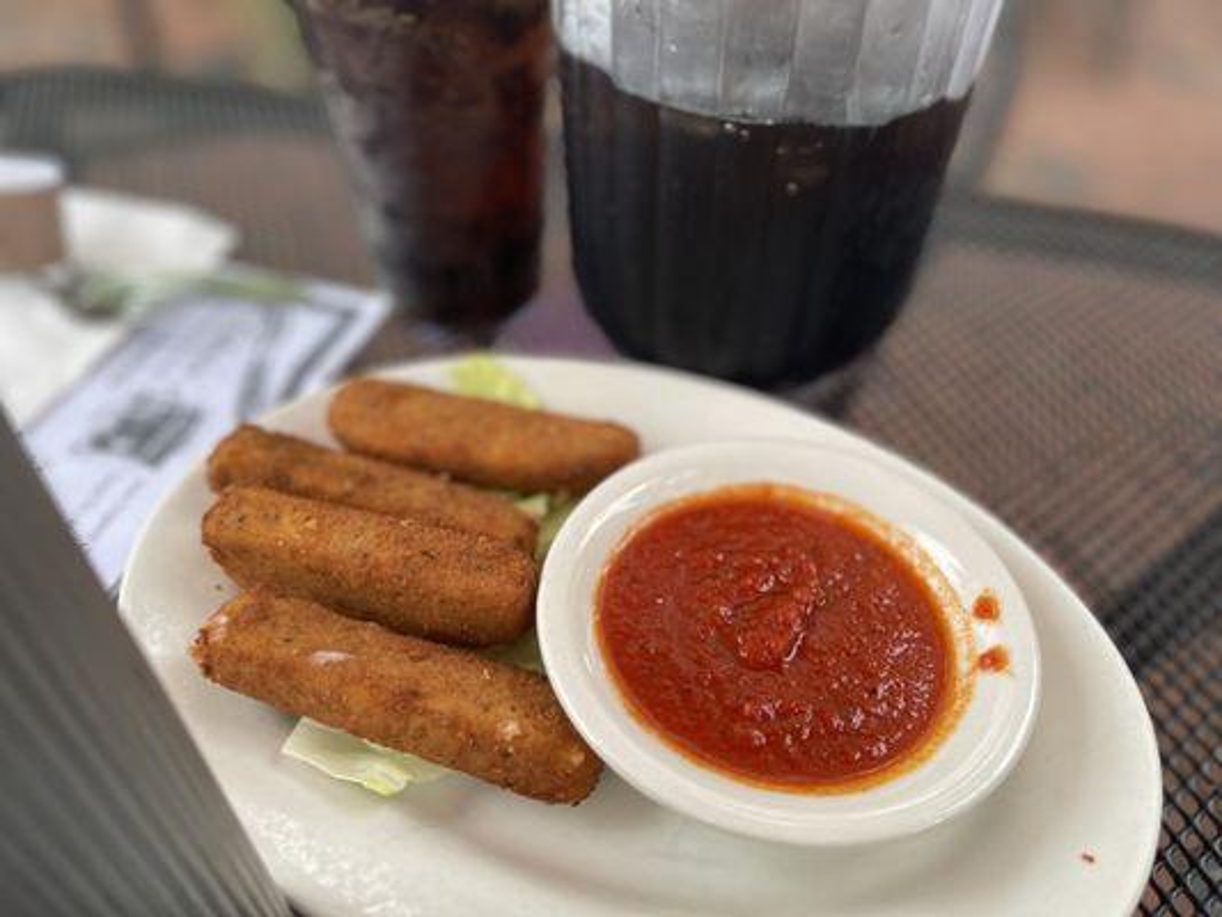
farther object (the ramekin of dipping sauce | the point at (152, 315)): The point at (152, 315).
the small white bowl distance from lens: 14.1 in.
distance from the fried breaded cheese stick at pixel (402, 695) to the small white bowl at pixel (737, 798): 3.2 in.
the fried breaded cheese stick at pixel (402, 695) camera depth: 15.1 in.
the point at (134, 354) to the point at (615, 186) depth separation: 3.7 in.
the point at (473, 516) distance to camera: 17.1 in.
